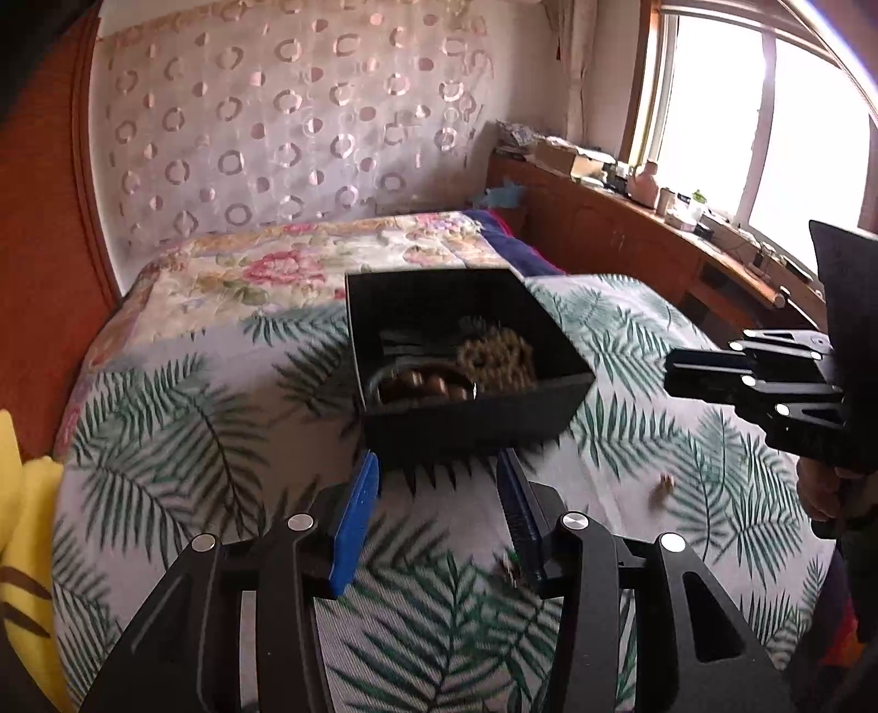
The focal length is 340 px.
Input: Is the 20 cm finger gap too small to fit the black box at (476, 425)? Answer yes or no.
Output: no
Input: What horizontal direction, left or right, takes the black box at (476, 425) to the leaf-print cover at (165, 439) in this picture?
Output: left
